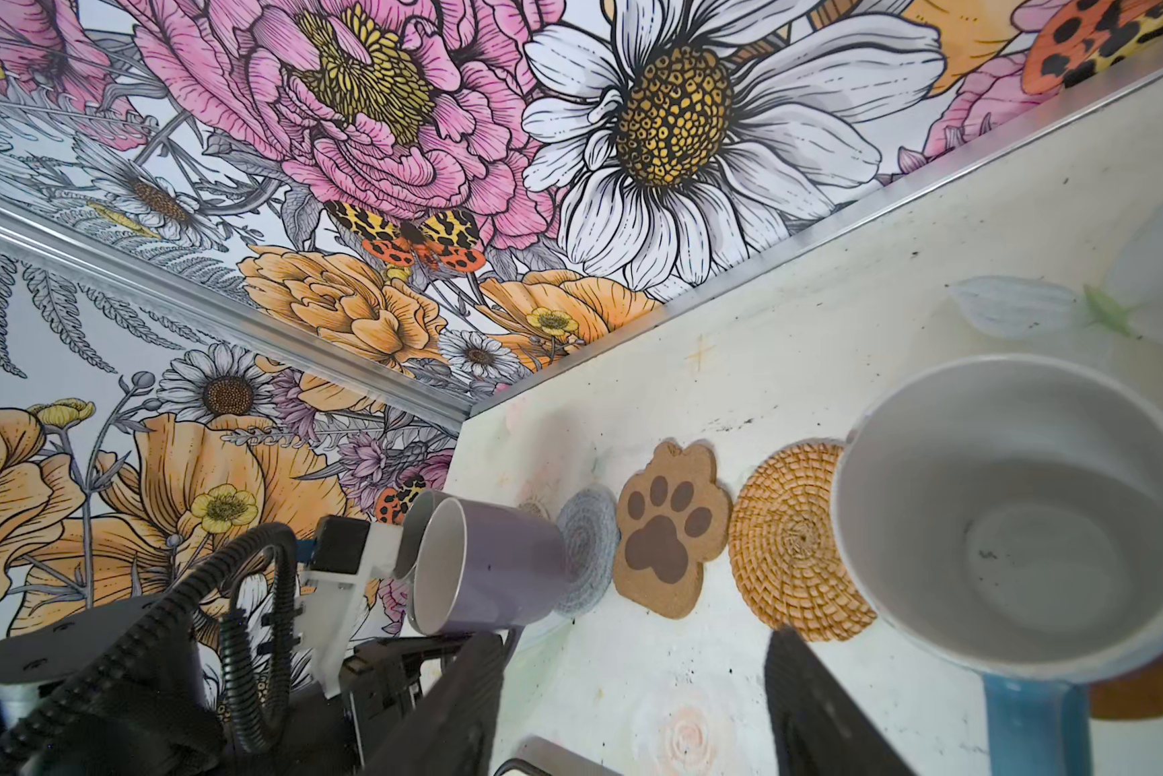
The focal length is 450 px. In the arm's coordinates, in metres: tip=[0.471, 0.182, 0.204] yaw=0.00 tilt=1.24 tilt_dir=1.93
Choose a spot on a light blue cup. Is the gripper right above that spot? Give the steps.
Light blue cup: at (1029, 513)
Where the gripper would land: (933, 697)
Error right in the picture: about 0.064 m
Error up in the picture: about 0.056 m
Picture right, in the arm's axes = (cos(yaw), sin(yaw)) = (cos(0.00), sin(0.00)) = (1.000, 0.000)
Picture up, in the arm's axes = (-sin(yaw), cos(yaw)) = (0.000, 1.000)
Move = error right * picture right + error up * picture up = 0.064 * (1.000, 0.000) + 0.056 * (0.000, 1.000) = (0.064, 0.056) m
New position = tip + move = (0.471, 0.182) + (0.064, 0.056) = (0.535, 0.238) m
Length of the move = sqrt(0.064^2 + 0.056^2) = 0.085 m
Lined up (within 0.02 m)? 0.085 >= 0.02, so no
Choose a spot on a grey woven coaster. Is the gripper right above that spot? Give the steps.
Grey woven coaster: at (589, 527)
Where the gripper would land: (933, 697)
Error right in the picture: about -0.242 m
Error up in the picture: about 0.137 m
Picture right, in the arm's axes = (cos(yaw), sin(yaw)) = (cos(0.00), sin(0.00)) = (1.000, 0.000)
Picture up, in the arm's axes = (-sin(yaw), cos(yaw)) = (0.000, 1.000)
Move = error right * picture right + error up * picture up = -0.242 * (1.000, 0.000) + 0.137 * (0.000, 1.000) = (-0.242, 0.137) m
New position = tip + move = (0.471, 0.182) + (-0.242, 0.137) = (0.229, 0.319) m
Length of the move = sqrt((-0.242)^2 + 0.137^2) = 0.278 m
Lined up (within 0.02 m)? 0.278 >= 0.02, so no
